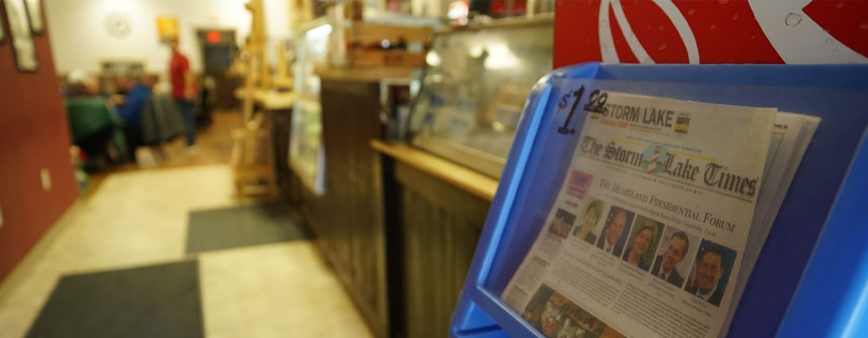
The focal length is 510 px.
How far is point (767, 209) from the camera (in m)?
0.572
